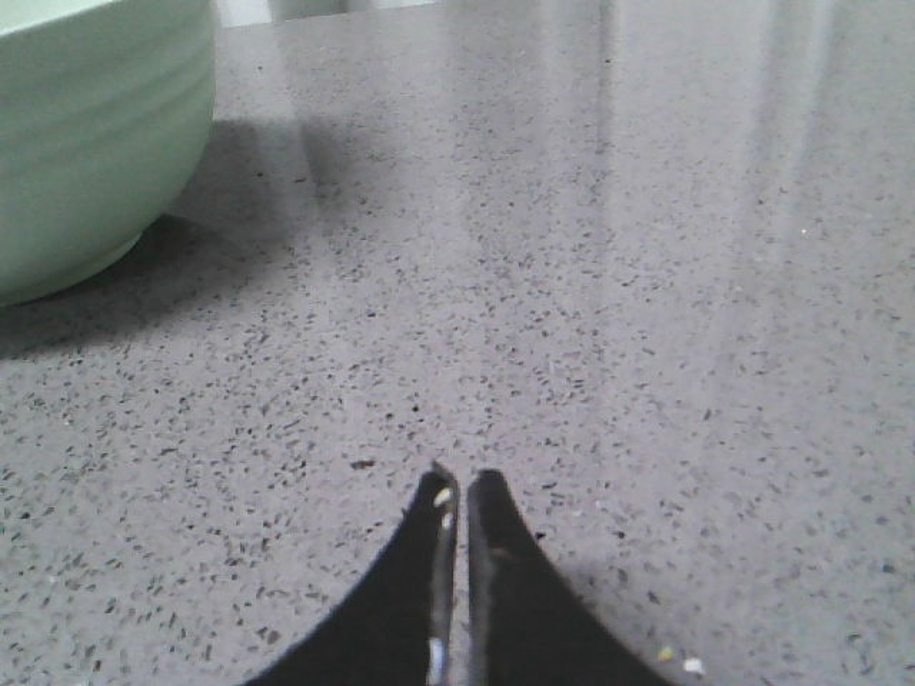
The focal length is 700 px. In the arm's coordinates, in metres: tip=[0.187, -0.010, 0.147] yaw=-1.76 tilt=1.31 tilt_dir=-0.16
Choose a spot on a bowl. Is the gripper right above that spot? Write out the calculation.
Bowl: pixel (86, 129)
Where the gripper would land: (493, 638)
Offset right in the image ≈ -0.102 m
Offset up in the image ≈ 0.125 m
Image right, in the arm's axes = (cos(yaw), sin(yaw)) = (cos(-1.76), sin(-1.76)) = (-0.188, -0.982)
Image up, in the arm's axes = (-sin(yaw), cos(yaw)) = (0.982, -0.188)
Move = offset right × image right + offset up × image up = -0.102 × (-0.188, -0.982) + 0.125 × (0.982, -0.188) = (0.142, 0.077) m
Goal = tip + move = (0.187, -0.010) + (0.142, 0.077) = (0.329, 0.067) m
Length of the move = √(0.142² + 0.077²) = 0.162 m
Lined up (within 0.02 m)? 0.162 ≥ 0.02, so no
